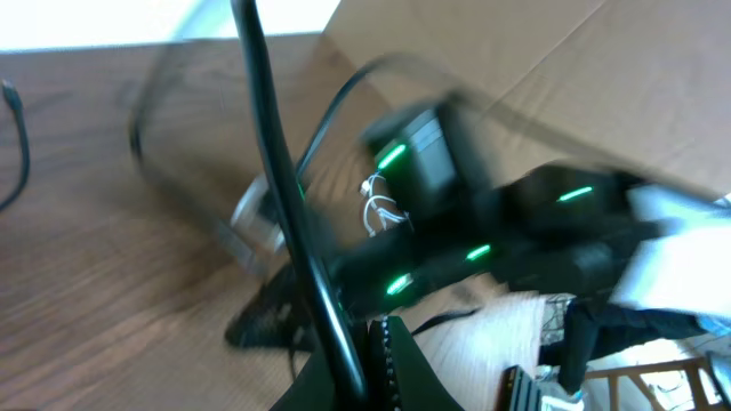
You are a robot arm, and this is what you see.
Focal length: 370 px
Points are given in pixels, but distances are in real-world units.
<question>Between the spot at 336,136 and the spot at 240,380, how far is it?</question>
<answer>around 17.6in</answer>
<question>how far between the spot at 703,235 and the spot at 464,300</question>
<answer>around 18.8in</answer>
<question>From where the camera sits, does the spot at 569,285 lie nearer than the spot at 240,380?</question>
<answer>yes</answer>
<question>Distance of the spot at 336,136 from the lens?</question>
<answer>around 27.0in</answer>
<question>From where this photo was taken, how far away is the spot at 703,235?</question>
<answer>around 7.4in</answer>
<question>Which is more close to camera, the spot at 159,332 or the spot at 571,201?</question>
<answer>the spot at 571,201</answer>
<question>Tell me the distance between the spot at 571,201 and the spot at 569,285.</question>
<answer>around 1.8in</answer>
